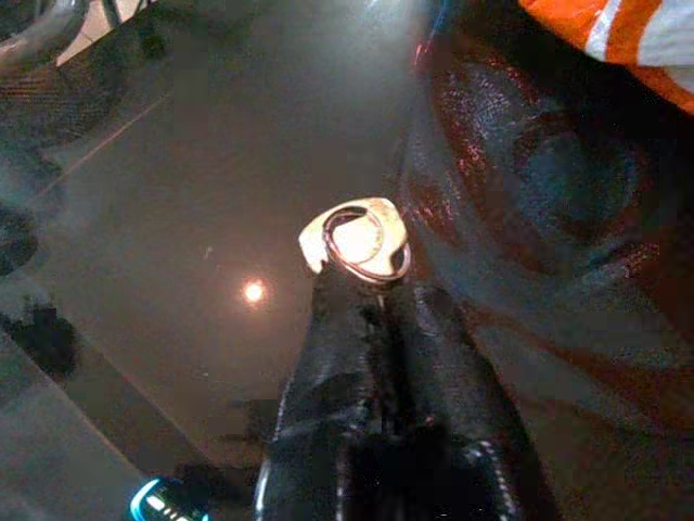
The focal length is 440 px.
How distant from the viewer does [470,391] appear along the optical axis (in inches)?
2.41

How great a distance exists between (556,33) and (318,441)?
0.153 meters

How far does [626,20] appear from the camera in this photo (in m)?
0.122

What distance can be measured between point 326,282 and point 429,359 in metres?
0.025

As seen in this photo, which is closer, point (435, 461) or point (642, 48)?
point (435, 461)

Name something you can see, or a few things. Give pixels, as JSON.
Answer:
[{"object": "ring", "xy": [352, 238]}]

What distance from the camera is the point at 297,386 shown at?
0.063 m

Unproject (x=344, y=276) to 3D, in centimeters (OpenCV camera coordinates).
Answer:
(0.0, 0.4, 8.3)

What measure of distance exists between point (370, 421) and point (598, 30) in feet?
0.444

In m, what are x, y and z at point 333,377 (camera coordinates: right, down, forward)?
(-0.002, 0.017, 0.062)

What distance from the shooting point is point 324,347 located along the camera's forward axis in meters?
0.066

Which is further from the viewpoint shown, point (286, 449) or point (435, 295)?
point (435, 295)

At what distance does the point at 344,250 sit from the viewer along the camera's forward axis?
3.58 inches

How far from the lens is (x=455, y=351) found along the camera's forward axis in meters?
0.067

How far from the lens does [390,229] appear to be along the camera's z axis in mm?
95

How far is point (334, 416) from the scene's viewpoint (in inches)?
2.25

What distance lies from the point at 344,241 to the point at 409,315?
0.024m
